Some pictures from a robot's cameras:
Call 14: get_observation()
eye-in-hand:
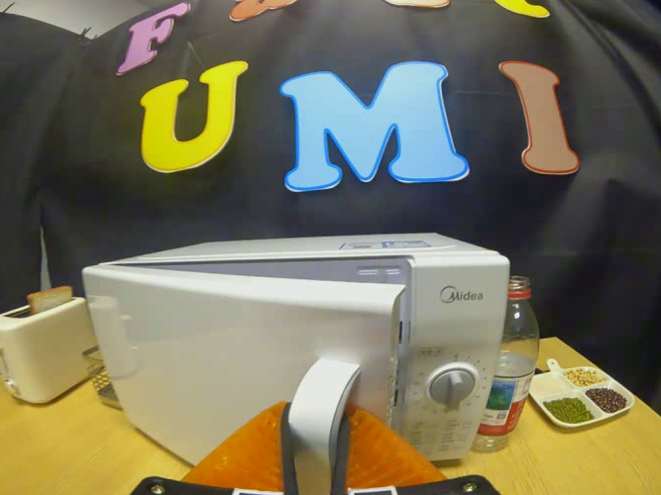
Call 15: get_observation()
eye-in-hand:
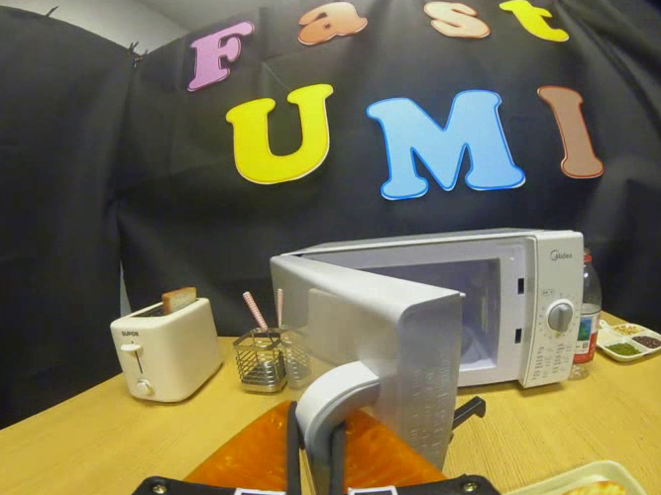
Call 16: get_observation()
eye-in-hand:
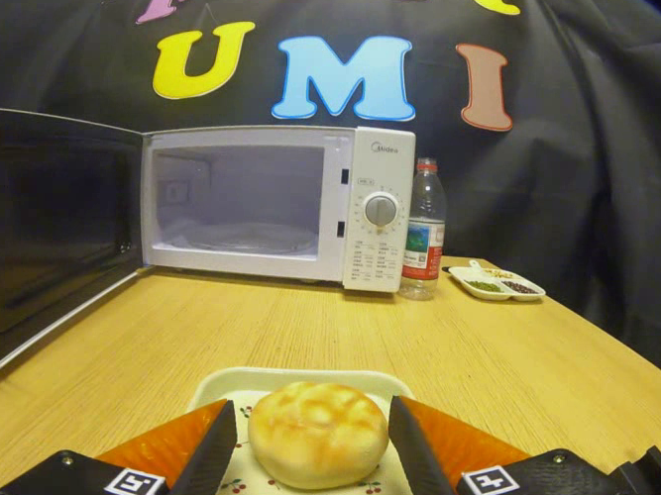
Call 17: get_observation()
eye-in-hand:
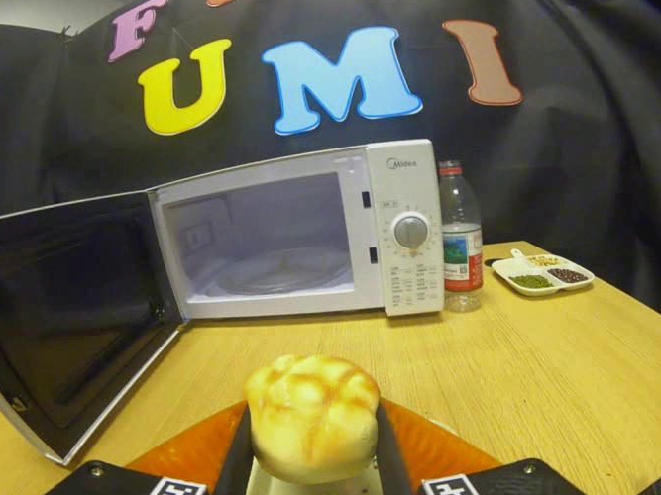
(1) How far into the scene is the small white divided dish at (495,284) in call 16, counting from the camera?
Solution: Approximately 0.506 meters
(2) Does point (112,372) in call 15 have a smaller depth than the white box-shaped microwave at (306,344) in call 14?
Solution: No
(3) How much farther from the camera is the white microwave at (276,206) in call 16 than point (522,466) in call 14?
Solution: 0.259 meters
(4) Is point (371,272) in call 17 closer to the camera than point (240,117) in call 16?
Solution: Yes
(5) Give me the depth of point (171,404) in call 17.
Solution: Approximately 0.268 meters
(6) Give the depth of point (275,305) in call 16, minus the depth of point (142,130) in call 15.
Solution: -0.490 meters
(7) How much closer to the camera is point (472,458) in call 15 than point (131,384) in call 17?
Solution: 0.045 meters
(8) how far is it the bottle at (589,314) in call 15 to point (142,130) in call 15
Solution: Approximately 1.238 meters
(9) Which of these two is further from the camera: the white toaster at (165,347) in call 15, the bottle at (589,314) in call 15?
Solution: The white toaster
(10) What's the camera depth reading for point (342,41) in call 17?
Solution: Approximately 0.615 meters
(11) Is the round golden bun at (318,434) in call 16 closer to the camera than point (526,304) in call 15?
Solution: Yes
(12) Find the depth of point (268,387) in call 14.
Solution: Approximately 0.140 meters
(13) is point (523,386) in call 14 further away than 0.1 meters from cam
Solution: Yes
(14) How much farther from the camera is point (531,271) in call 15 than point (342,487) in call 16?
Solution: 0.212 meters
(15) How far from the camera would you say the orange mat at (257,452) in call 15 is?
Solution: Approximately 0.084 meters
